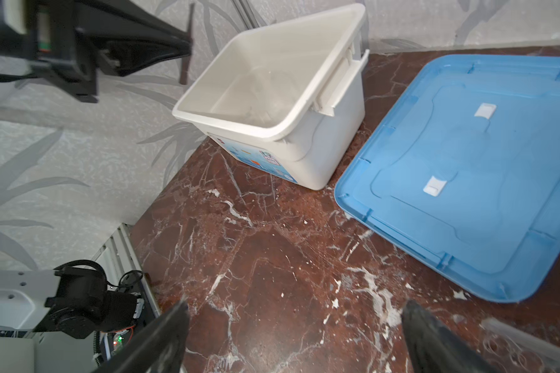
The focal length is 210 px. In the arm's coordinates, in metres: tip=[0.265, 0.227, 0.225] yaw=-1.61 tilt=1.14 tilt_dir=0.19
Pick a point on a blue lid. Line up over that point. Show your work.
Blue lid: at (470, 178)
Spot straight below the gripper: (370, 334)
Gap right in the image ≈ 0.166 m
Gap up in the image ≈ 0.159 m
Image right, in the arm's axes = (cos(yaw), sin(yaw)) = (cos(-1.61), sin(-1.61)) = (-0.039, -0.999)
Image up, in the arm's axes = (-sin(yaw), cos(yaw)) = (0.999, -0.039)
Move = gap right * image right + gap up * image up = 0.166 * (-0.039, -0.999) + 0.159 * (0.999, -0.039) = (0.152, -0.172) m
Goal = tip + move = (0.265, 0.227) + (0.152, -0.172) = (0.417, 0.055) m
Distance to move = sqrt(0.152^2 + (-0.172)^2) = 0.230 m
Lined up already (within 0.02 m)? 0.230 >= 0.02, so no
